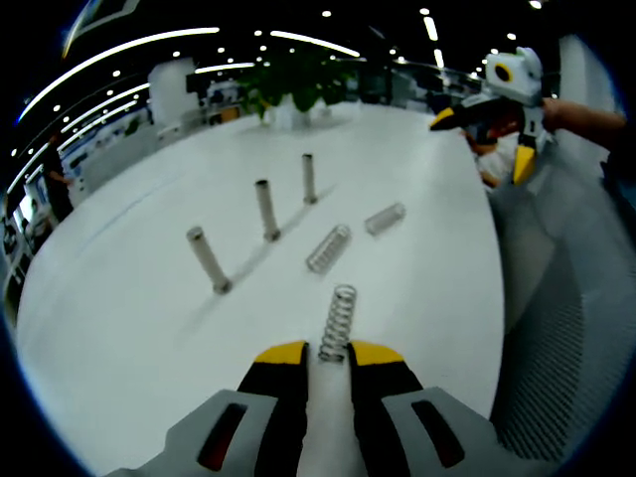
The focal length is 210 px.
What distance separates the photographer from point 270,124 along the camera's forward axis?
0.614 meters

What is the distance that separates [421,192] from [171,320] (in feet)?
1.059

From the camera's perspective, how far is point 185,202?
0.884 feet

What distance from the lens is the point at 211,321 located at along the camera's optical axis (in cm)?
13.2

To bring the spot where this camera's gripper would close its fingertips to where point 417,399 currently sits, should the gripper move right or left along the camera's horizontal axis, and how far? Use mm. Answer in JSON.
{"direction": "right", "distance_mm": 28}

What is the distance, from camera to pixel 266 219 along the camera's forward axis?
18.3 centimetres

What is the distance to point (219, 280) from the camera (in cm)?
14.4

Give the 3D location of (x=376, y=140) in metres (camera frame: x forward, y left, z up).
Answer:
(0.475, -0.130, 0.258)

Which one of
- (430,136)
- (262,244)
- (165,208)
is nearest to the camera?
(262,244)

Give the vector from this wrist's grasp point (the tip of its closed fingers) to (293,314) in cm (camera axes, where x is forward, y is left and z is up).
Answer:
(2.4, 2.5, 0.9)

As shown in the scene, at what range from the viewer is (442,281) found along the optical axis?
0.154m

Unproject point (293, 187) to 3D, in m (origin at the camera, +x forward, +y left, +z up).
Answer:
(0.279, 0.042, 0.077)

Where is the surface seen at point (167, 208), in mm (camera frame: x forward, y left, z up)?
(261, 245, 55)

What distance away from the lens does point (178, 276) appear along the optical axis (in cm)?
16.2

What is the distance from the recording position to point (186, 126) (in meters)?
2.013

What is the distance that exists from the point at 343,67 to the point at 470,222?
587mm

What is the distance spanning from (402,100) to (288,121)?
5.016 metres

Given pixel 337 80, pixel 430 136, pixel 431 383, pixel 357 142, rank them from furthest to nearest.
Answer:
1. pixel 430 136
2. pixel 337 80
3. pixel 357 142
4. pixel 431 383

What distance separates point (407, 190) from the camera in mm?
271

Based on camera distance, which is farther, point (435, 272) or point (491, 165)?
point (491, 165)

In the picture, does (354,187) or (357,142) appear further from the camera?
(357,142)

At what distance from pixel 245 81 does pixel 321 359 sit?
0.790m

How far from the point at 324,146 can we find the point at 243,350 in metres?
0.423

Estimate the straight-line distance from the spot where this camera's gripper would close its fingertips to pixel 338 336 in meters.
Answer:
0.009

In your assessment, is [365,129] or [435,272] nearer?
[435,272]

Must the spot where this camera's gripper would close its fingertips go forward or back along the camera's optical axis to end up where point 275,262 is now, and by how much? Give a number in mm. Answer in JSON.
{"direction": "forward", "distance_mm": 61}

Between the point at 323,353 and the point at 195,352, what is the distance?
9.0 centimetres
